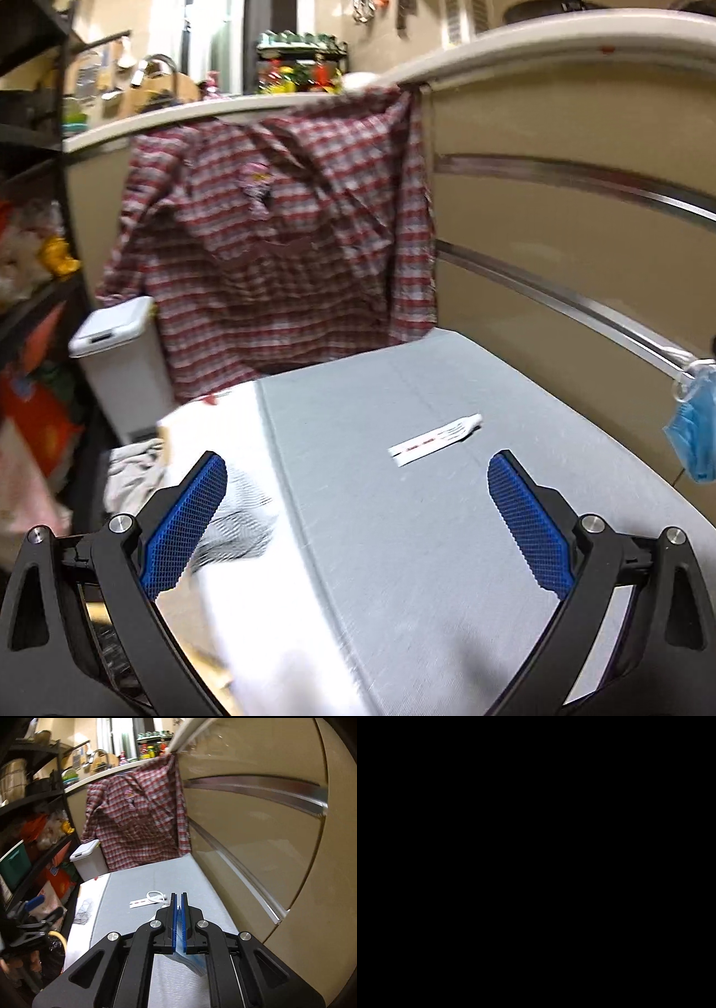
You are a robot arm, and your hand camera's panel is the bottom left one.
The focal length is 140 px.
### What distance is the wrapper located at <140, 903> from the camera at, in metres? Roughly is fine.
About 0.40 metres

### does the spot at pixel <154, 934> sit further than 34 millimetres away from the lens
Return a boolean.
True

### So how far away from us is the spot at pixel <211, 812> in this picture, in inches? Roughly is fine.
About 14 inches

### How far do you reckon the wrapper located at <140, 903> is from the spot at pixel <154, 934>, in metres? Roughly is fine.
About 0.36 metres

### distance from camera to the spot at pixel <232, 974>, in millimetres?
About 41 millimetres

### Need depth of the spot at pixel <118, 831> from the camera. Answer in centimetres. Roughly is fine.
About 97 centimetres

